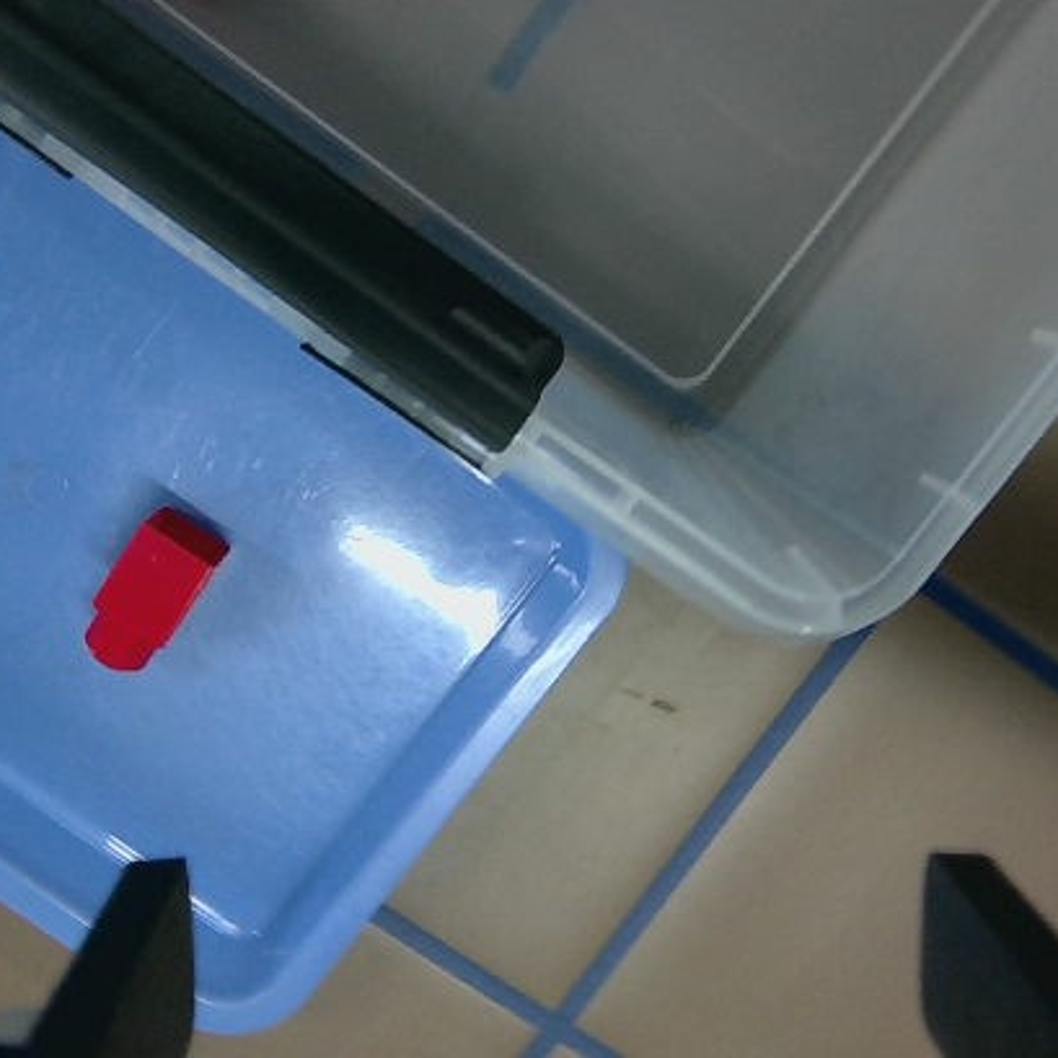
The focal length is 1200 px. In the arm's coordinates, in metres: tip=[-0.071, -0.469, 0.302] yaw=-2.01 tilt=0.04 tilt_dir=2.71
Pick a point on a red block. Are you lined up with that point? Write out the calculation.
Red block: pixel (166, 565)
Spot straight below the gripper: (501, 476)
Gap right in the image ≈ -0.124 m
Gap up in the image ≈ -0.027 m
Image right, in the arm's axes = (cos(yaw), sin(yaw)) = (cos(-2.01), sin(-2.01)) = (-0.425, -0.905)
Image up, in the arm's axes = (-sin(yaw), cos(yaw)) = (0.905, -0.425)
Move = gap right × image right + gap up × image up = -0.124 × (-0.425, -0.905) + (-0.027) × (0.905, -0.425) = (0.028, 0.124) m
New position = tip + move = (-0.071, -0.469) + (0.028, 0.124) = (-0.043, -0.345) m
Length of the move = √(0.028² + 0.124²) = 0.127 m
Lined up (within 0.02 m)? 0.127 ≥ 0.02, so no
